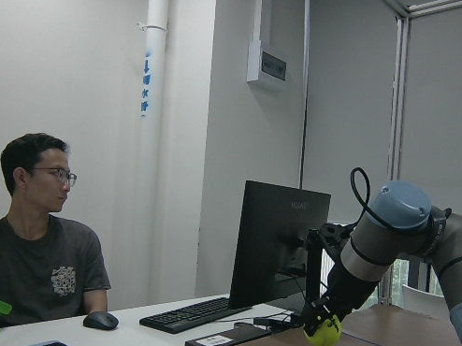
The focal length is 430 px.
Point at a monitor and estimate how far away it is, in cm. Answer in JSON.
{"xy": [276, 265], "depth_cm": 119.3}
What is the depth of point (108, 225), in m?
2.548
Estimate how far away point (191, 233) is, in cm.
244.8
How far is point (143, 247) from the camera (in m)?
2.566
